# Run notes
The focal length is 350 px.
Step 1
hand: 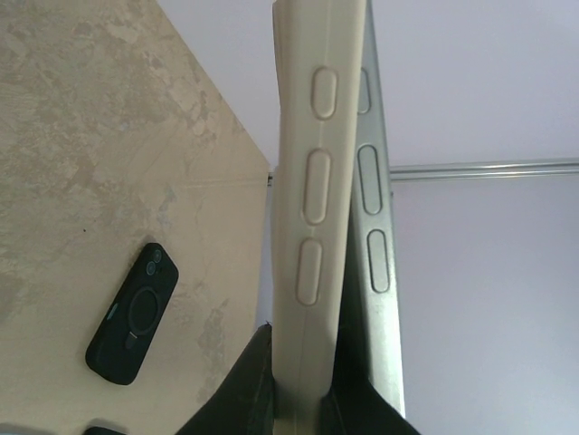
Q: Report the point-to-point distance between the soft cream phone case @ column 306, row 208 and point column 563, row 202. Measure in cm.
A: approx. 91.9 centimeters
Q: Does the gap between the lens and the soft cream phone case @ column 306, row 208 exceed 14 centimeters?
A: no
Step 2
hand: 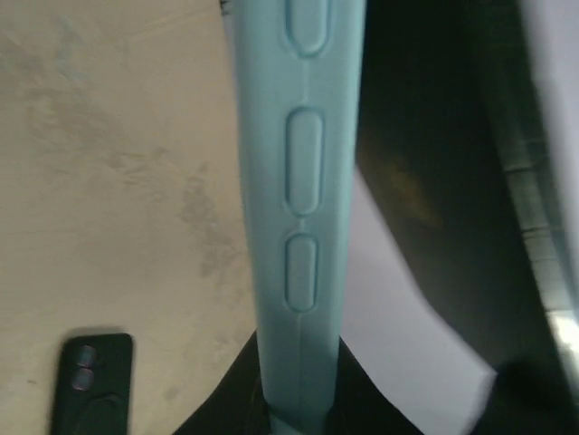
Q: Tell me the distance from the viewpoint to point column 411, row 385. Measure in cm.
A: approx. 74.2 centimeters
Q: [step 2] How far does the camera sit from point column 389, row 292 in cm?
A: approx. 72.9 centimeters
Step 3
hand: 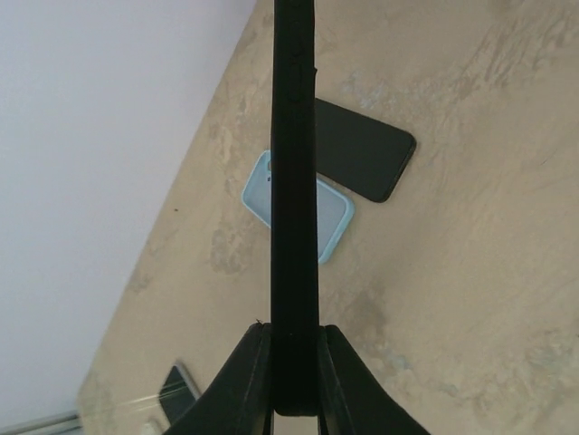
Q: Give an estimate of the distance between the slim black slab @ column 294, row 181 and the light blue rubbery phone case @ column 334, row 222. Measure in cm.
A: approx. 27.2 centimeters
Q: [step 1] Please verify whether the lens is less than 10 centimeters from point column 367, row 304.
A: yes
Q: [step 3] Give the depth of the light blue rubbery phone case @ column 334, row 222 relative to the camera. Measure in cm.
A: approx. 35.9 centimeters
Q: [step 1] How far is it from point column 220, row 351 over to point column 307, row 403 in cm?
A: approx. 59.4 centimeters
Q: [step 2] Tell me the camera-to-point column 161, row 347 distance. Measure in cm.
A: approx. 39.8 centimeters
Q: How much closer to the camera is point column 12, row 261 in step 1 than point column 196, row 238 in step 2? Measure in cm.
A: 22.0 centimeters
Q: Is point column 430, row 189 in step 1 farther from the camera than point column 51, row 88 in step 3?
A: yes
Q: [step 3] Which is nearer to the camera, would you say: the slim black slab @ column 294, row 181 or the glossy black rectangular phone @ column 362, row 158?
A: the slim black slab
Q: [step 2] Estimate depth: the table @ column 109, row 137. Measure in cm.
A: approx. 35.6 centimeters
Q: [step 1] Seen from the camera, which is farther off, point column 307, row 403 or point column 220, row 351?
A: point column 220, row 351
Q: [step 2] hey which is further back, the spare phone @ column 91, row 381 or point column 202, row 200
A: point column 202, row 200
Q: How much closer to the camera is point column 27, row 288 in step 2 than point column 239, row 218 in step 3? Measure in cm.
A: 19.6 centimeters
